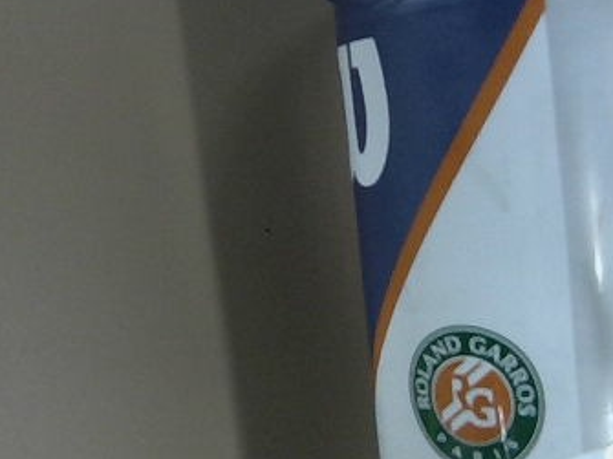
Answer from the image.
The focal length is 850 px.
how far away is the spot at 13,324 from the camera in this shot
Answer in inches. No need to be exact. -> 9 in
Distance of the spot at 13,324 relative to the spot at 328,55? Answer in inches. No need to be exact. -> 4 in
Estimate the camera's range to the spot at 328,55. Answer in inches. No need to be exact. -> 9 in
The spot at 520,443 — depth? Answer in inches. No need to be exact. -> 7 in
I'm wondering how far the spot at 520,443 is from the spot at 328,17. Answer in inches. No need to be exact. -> 5 in
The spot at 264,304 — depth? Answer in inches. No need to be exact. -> 9 in
